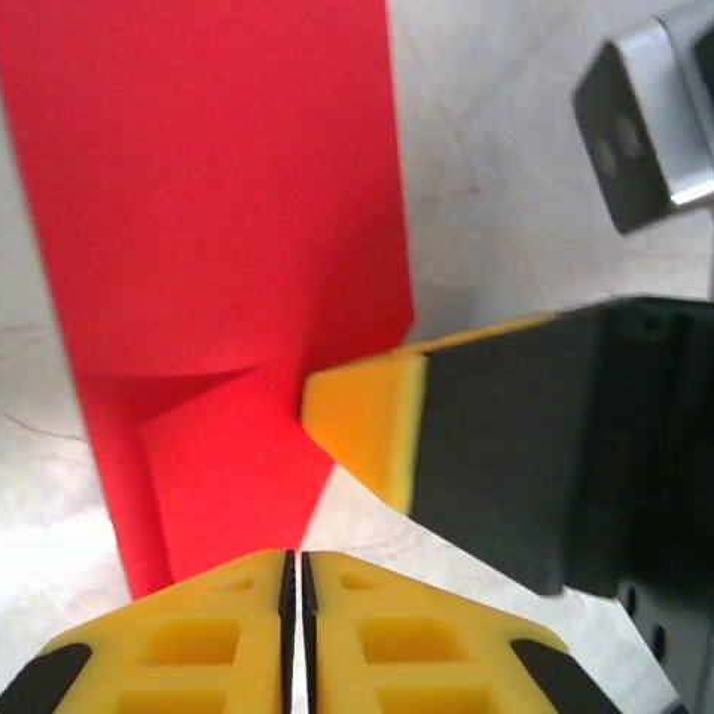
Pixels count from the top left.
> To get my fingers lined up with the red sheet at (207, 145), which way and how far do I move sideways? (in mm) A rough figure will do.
19 mm left, roughly.
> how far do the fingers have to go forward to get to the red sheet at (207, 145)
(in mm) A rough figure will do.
67 mm ahead.
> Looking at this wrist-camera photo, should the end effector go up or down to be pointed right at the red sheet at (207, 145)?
It's up.
